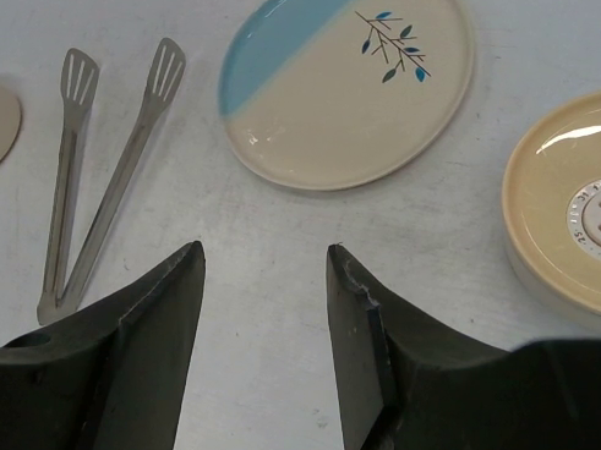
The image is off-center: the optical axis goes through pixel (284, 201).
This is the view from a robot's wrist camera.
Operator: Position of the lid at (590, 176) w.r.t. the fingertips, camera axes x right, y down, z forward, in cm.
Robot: [15.6, -2.9, 8.2]
